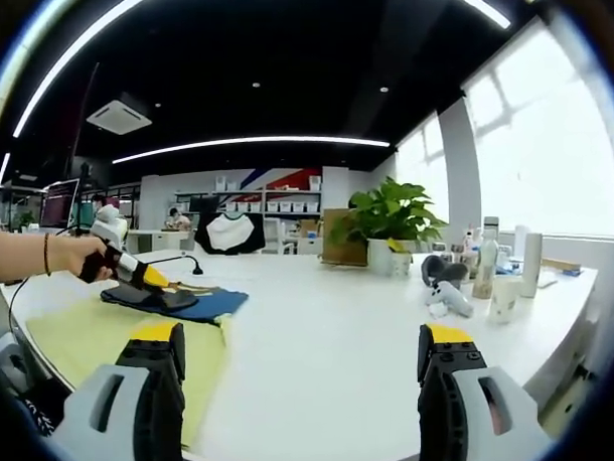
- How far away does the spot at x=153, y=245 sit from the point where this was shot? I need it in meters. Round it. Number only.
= 2.96
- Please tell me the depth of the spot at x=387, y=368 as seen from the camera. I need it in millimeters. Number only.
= 205
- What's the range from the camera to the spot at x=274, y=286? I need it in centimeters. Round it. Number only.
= 57
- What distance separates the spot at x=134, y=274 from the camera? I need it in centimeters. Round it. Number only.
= 26
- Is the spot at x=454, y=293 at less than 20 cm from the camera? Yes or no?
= no
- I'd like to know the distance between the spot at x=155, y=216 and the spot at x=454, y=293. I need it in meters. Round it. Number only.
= 6.74
